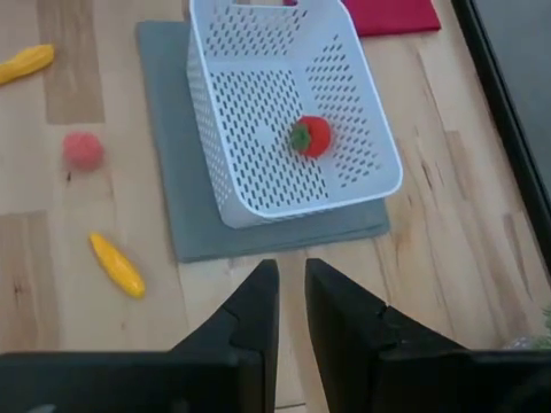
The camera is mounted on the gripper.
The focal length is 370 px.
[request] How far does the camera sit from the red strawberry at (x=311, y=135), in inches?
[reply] I'd say 14.0 in.
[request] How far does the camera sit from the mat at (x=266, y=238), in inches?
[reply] I'd say 13.5 in.
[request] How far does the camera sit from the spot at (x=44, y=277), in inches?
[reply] I'd say 10.7 in.
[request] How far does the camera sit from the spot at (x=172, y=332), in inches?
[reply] I'd say 11.7 in.
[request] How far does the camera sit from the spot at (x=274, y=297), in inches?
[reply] I'd say 3.2 in.
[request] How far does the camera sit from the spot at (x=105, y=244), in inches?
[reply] I'd say 11.2 in.
